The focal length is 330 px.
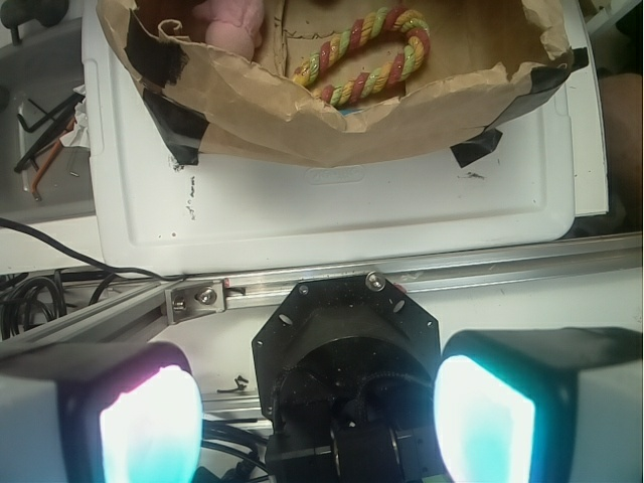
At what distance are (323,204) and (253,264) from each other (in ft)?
0.265

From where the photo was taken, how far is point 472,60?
26.4 cm

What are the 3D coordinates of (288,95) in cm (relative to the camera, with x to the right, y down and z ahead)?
(-0.8, -6.9, 15.1)

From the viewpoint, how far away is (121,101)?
0.284m

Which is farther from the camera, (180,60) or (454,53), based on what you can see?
(454,53)

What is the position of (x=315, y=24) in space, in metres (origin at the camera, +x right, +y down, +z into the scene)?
(0.008, -0.185, 0.270)

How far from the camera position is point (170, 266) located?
29.9 cm

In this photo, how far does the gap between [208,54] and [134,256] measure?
21.5 cm

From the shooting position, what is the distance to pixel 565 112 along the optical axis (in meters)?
0.275

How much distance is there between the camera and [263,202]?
0.289 m

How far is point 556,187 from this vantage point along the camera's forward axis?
0.280m

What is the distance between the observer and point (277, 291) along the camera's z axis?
0.297 m

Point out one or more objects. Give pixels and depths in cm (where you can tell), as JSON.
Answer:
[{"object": "metal rail", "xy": [403, 282]}, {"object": "white tray", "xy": [332, 206], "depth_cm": 28.5}]

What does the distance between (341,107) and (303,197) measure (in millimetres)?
81

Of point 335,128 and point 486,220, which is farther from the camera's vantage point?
point 486,220

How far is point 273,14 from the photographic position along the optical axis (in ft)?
0.882

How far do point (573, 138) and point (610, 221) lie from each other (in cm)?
8.9
